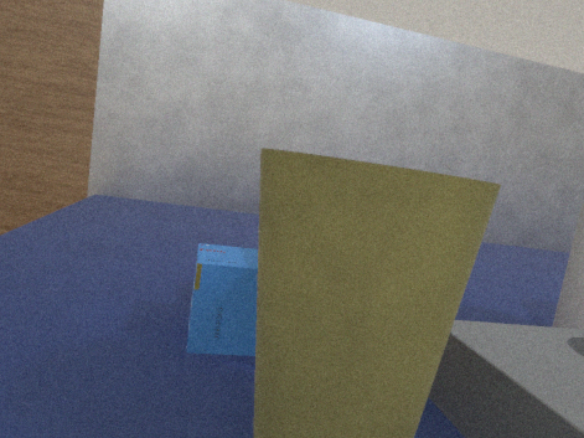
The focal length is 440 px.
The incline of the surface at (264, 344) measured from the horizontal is 83°.
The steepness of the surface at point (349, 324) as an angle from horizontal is 84°.
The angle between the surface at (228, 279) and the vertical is 0°.
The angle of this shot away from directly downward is 83°.
